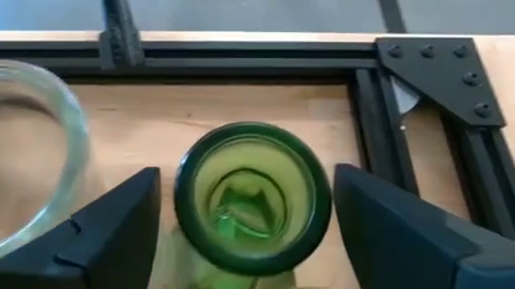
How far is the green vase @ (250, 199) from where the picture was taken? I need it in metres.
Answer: 0.112 metres
